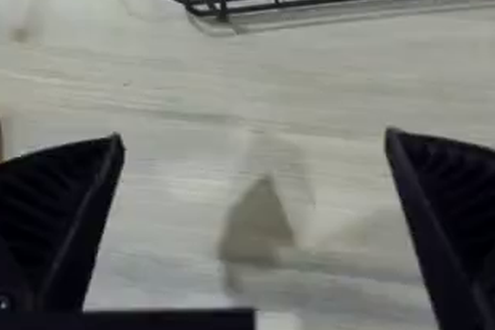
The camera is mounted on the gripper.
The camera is 40.0 cm above the table.
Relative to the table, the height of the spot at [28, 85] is 0.0 cm.
